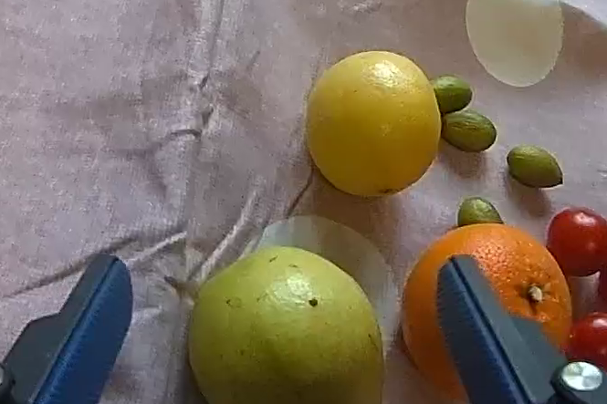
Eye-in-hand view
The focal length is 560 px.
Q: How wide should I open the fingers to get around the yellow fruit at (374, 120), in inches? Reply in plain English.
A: The yellow fruit at (374, 120) has a width of 1.9 inches.
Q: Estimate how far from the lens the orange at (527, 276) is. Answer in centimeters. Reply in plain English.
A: In this image, the depth of the orange at (527, 276) is roughly 16.4 centimeters.
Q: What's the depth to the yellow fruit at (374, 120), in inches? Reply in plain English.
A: The depth of the yellow fruit at (374, 120) is 7.5 inches.
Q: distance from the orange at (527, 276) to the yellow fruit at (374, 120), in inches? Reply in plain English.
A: As the crow flies, the orange at (527, 276) to the yellow fruit at (374, 120) is 2.9 inches.
